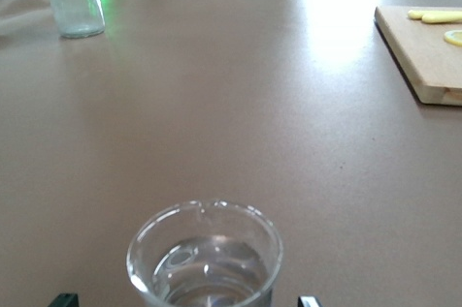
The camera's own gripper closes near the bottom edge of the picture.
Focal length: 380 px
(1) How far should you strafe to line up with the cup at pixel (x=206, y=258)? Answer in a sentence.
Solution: For the fingers to line up with the cup at pixel (x=206, y=258), the hand should shift 0.6 cm to the right.
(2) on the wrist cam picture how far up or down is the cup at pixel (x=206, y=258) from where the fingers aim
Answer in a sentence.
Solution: In the tool frame, the up-or-down offset from the tool line to the cup at pixel (x=206, y=258) is 1.9 cm up.
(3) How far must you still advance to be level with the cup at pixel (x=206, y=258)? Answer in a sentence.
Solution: Projected onto the approach axis, the distance from the fingertips to the cup at pixel (x=206, y=258) comes to 0.6 cm.
